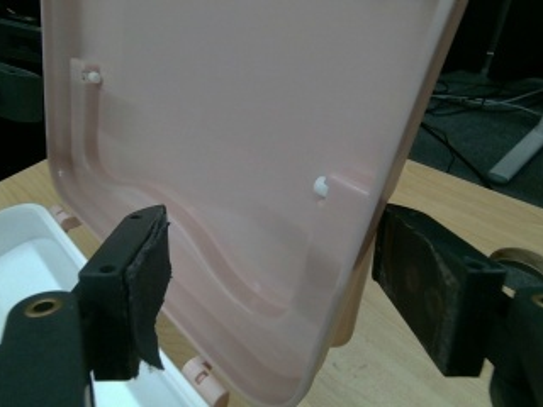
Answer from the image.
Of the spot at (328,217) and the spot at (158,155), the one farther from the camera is the spot at (158,155).
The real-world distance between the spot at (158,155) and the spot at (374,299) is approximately 21.2 cm.
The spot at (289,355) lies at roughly 13.2 cm from the camera.
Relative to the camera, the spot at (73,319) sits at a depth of 5.8 cm.
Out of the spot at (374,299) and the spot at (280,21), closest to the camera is the spot at (280,21).
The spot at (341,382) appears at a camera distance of 26.2 cm.
